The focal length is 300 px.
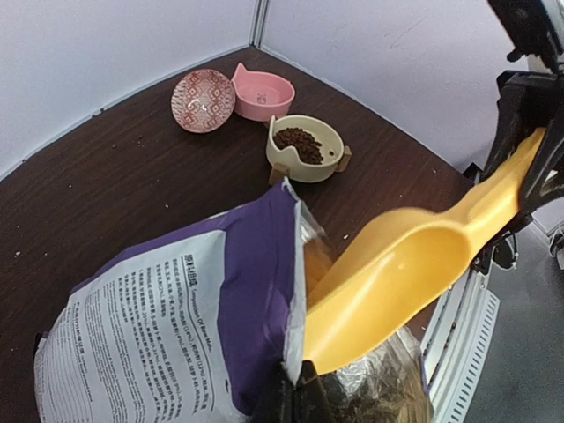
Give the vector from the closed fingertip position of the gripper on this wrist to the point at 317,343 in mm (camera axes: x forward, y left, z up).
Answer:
(28, -11, -1)

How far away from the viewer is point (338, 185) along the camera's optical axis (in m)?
0.505

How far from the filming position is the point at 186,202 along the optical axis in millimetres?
421

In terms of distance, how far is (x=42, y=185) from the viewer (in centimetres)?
37.6

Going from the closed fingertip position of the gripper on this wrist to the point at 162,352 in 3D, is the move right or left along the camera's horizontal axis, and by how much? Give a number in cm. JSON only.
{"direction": "left", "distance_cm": 6.4}

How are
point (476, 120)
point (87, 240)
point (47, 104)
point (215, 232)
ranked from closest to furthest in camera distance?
point (215, 232) < point (87, 240) < point (47, 104) < point (476, 120)

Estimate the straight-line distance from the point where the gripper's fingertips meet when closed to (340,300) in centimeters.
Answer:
3.9

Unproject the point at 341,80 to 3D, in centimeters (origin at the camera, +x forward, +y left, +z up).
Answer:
(73.5, -13.9, 37.7)

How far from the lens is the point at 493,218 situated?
12.3 centimetres

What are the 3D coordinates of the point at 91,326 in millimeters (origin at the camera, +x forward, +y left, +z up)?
(146, 122, -65)

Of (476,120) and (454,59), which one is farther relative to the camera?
(476,120)

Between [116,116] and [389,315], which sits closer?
[389,315]

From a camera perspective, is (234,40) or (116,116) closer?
(116,116)

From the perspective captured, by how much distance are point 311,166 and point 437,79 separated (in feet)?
1.373

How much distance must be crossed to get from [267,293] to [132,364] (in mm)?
90

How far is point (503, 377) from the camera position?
35.8 cm

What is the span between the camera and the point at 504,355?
0.381m

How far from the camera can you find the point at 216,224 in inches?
6.89

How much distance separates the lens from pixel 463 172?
679 millimetres

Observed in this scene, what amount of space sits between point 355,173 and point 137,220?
380 mm

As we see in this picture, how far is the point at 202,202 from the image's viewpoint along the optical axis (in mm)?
427

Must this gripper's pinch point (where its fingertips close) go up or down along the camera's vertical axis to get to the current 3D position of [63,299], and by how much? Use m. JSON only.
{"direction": "down", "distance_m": 0.049}

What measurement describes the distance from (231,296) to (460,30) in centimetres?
68.3

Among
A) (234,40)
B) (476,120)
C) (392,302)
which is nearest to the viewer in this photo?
(392,302)

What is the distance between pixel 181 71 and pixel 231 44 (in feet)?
0.643

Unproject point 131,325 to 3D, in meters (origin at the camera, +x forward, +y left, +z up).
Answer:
(0.140, 0.087, -0.058)
